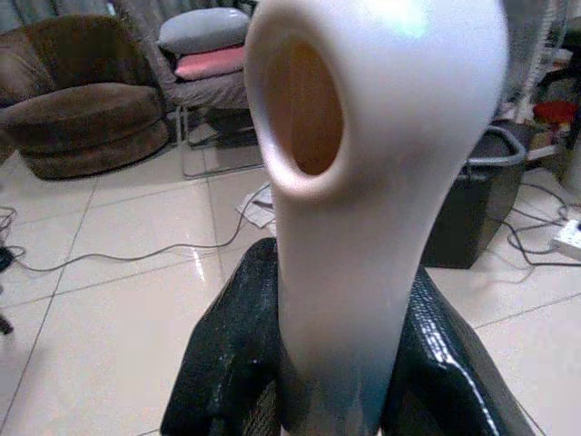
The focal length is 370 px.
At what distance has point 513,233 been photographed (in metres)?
1.112

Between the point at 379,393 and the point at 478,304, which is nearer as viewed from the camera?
the point at 379,393

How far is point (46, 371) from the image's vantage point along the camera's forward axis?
906 mm

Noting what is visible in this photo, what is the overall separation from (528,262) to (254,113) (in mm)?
1161

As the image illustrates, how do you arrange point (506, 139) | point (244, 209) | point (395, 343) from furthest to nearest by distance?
1. point (244, 209)
2. point (506, 139)
3. point (395, 343)

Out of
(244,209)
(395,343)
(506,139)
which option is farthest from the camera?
(244,209)

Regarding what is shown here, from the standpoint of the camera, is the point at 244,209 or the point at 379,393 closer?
the point at 379,393

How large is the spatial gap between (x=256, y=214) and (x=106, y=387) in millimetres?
686

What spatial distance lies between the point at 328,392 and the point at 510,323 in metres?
0.983

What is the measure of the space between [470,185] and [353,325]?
91.5 centimetres

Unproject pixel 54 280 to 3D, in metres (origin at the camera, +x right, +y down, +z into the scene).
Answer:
(-0.768, 0.200, 1.181)

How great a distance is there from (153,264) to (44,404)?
1.509 ft

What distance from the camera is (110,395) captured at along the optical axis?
841mm

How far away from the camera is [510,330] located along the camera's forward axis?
33.95 inches

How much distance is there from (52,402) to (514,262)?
1210 mm

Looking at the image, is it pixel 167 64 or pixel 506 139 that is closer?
pixel 506 139

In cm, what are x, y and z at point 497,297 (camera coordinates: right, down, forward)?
(51.2, 20.2, 93.6)

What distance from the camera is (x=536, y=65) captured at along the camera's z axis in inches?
42.10

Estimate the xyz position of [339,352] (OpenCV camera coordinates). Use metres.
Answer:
(0.007, 0.021, 0.057)

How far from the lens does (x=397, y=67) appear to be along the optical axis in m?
0.048

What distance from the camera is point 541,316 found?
0.882m

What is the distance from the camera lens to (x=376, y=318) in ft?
0.181

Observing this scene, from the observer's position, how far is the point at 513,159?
0.871 meters
